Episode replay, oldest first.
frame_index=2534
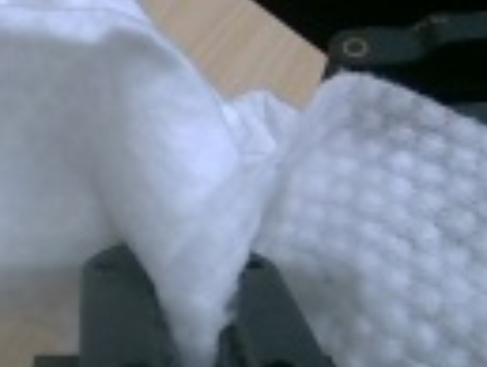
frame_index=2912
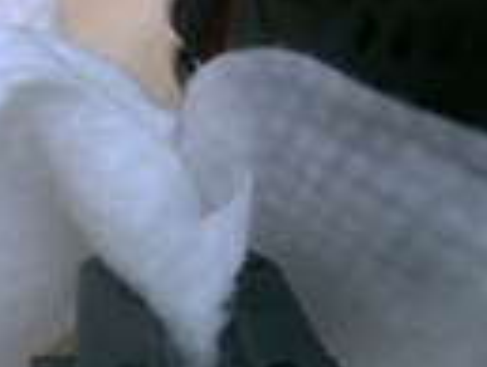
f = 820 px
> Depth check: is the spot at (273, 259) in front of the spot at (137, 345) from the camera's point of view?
no
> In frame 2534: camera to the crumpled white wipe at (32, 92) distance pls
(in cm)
9.9 centimetres
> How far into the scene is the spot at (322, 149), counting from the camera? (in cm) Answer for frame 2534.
11.3 centimetres
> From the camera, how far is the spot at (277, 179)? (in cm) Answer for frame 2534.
10.7 centimetres
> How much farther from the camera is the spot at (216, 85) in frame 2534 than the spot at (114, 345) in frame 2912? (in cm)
31.4 centimetres
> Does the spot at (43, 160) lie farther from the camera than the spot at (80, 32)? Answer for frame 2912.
no
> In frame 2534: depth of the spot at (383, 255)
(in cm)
10.5 centimetres
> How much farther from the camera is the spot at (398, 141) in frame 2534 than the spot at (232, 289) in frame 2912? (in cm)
2.1 centimetres
